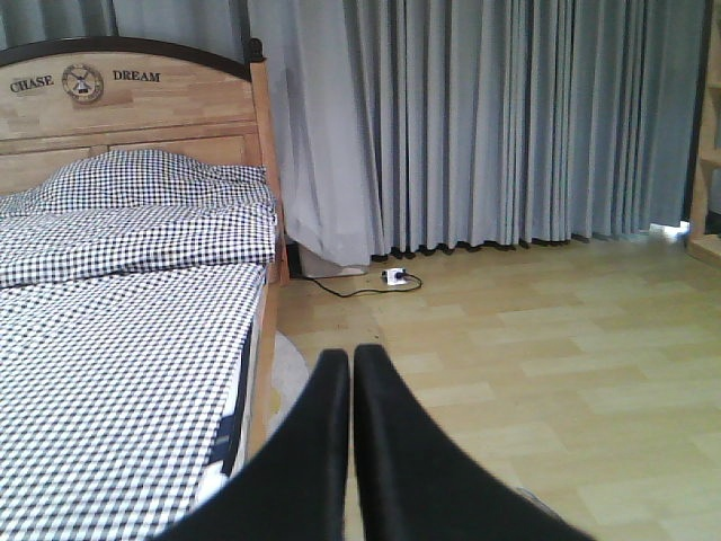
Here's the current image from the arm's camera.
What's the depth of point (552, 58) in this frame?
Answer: around 273 centimetres
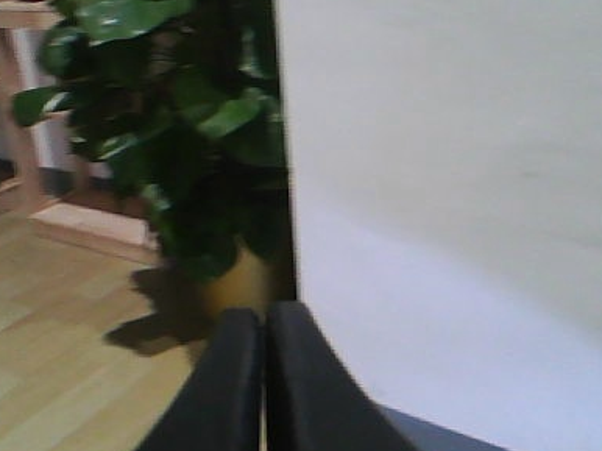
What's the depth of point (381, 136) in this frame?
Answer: around 131 centimetres
